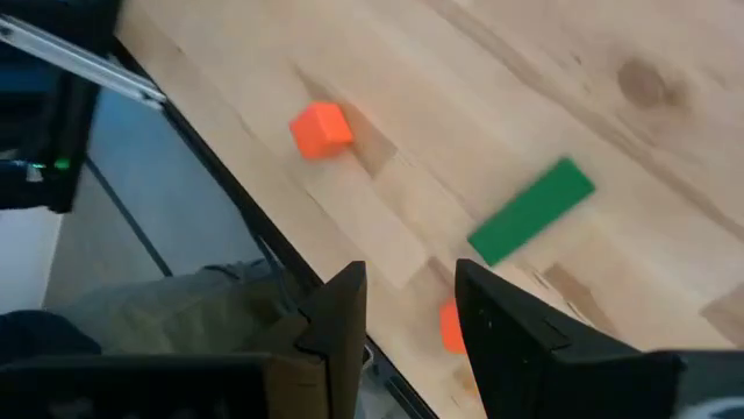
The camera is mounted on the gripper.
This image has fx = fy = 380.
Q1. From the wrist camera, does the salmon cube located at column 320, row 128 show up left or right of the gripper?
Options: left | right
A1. left

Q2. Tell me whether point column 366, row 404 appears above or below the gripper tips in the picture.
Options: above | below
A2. below

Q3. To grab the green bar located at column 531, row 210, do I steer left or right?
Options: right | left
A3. right

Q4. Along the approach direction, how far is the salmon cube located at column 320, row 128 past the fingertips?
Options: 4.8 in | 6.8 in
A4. 6.8 in

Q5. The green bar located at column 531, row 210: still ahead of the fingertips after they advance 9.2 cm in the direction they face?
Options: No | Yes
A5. Yes

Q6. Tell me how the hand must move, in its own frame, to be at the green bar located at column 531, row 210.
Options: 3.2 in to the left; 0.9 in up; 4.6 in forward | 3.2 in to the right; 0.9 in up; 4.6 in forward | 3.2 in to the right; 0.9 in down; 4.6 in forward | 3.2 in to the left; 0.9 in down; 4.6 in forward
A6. 3.2 in to the right; 0.9 in down; 4.6 in forward

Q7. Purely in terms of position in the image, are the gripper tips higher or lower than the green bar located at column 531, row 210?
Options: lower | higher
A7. lower

